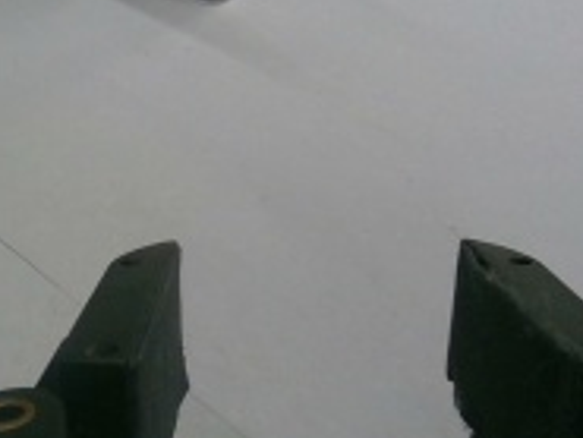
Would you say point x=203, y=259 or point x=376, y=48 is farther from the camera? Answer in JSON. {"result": "point x=376, y=48"}
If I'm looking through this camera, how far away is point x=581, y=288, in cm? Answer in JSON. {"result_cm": 19.3}
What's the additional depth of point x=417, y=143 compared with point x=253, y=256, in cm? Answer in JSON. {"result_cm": 3.4}
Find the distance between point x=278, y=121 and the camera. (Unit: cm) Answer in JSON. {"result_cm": 22.9}
